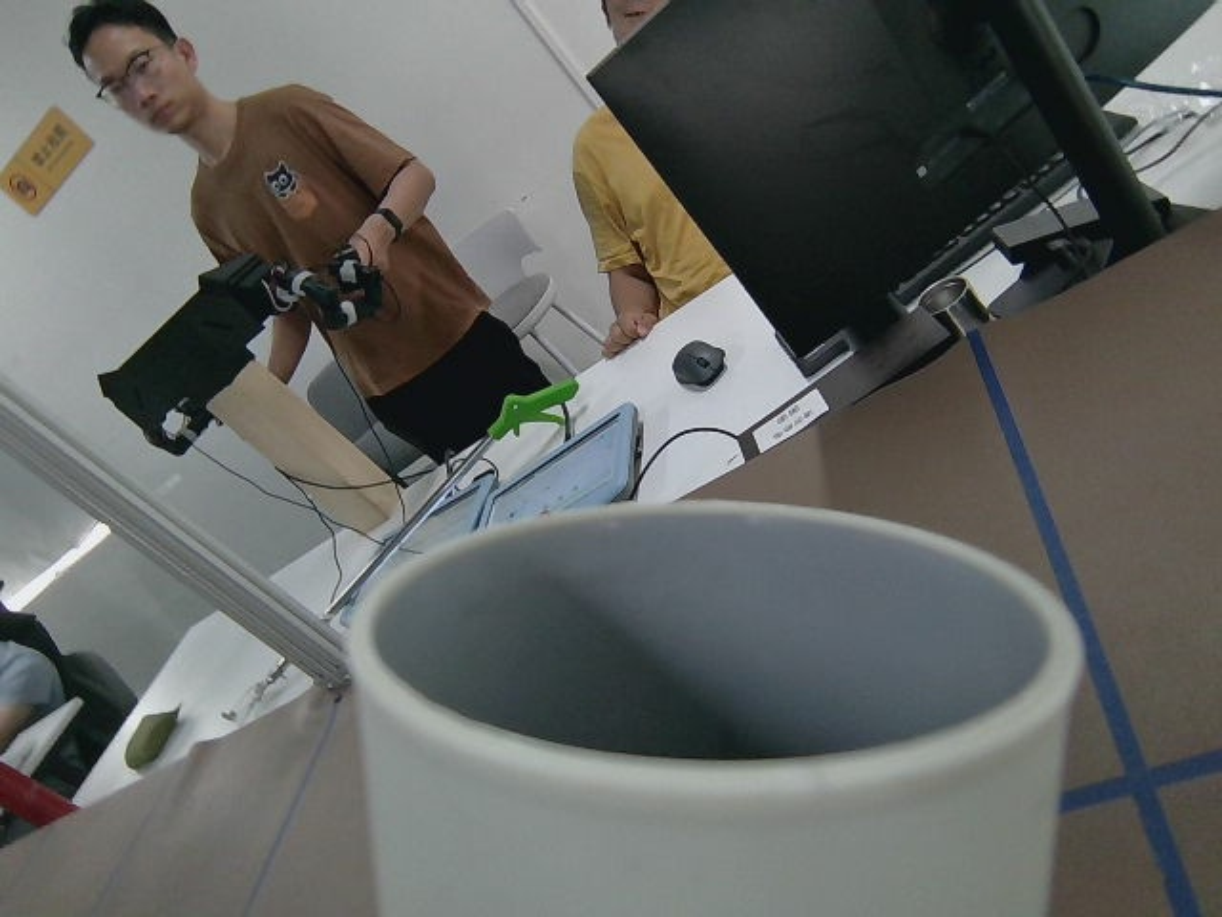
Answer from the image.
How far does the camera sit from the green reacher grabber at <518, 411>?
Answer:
about 1.431 m
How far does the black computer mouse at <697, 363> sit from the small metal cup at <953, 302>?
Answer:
about 0.427 m
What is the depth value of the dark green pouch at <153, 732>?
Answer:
about 1.710 m
